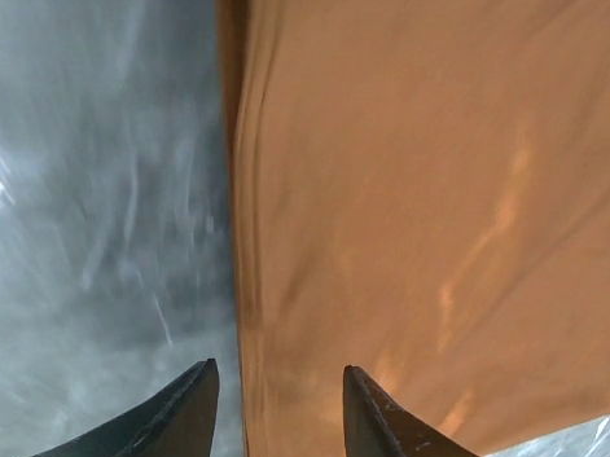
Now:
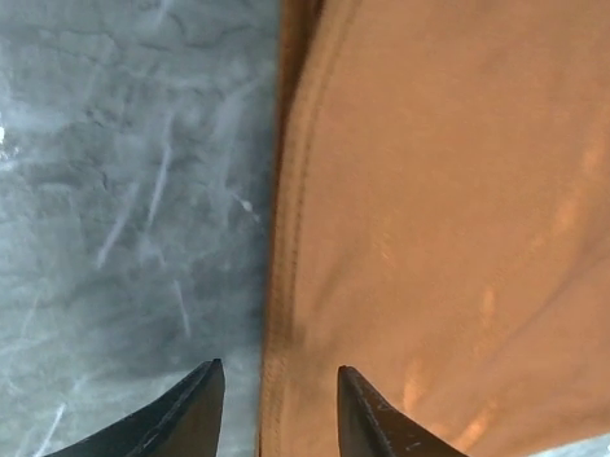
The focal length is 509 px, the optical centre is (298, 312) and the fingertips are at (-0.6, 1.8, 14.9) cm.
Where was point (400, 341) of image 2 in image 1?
[367, 339]
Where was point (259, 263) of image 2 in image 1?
[226, 275]
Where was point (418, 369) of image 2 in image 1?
[388, 364]
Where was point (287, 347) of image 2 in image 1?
[261, 351]
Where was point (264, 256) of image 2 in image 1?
[230, 268]
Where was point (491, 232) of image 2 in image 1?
[437, 232]
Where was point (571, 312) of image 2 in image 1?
[529, 303]
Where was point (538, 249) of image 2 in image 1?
[485, 245]
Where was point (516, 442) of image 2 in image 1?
[497, 432]
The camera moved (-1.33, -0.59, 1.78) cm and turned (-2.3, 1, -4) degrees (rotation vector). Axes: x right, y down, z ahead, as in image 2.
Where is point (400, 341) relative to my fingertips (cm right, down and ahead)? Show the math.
In image 1: (367, 339)
Lens distortion: small
With the camera's turn undone = (367, 339) rotated by (2.3, -1, 4) degrees = (357, 323)
Parallax in x = 357 − 400 = -43 px
Pixels from centre = 357 − 298 = 59 px
Depth = (focal length × move right − pixels from centre × move ahead) / parallax = (509 × (-1.33) − 59 × 1.78) / (-43) = (-676.97 − 105.02) / (-43) = -781.99 / (-43) = 18.2 cm
Right of the camera = (x − centre x) × depth / focal length = (400 − 298) × 18.2 / 509 = 3.6 cm
Down from the camera = (y − centre y) × depth / focal length = (341 − 312) × 18.2 / 509 = 1.0 cm
From the fingertips = (right, down, depth) − fingertips = (3.6, 1.0, 18.2) − (-0.6, 1.8, 14.9) = (4.2, -0.8, 3.3) cm
If I closed now, would that point be between the fingertips? no
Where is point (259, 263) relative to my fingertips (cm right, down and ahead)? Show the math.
In image 1: (226, 275)
Lens distortion: small
With the camera's turn undone = (226, 275) rotated by (2.3, -1, 4) degrees = (220, 249)
Parallax in x = 220 − 259 = -39 px
Pixels from centre = 220 − 298 = -78 px
Depth = (focal length × move right − pixels from centre × move ahead) / parallax = (509 × (-1.33) − (-78) × 1.78) / (-39) = (-676.97 − (-138.84)) / (-39) = -538.13 / (-39) = 13.8 cm
Right of the camera = (x − centre x) × depth / focal length = (259 − 298) × 13.8 / 509 = -1.1 cm
Down from the camera = (y − centre y) × depth / focal length = (263 − 312) × 13.8 / 509 = -1.3 cm
From the fingertips = (right, down, depth) − fingertips = (-1.1, -1.3, 13.8) − (-0.6, 1.8, 14.9) = (-0.5, -3.1, -1.1) cm
If I closed now, would that point be between the fingertips? no
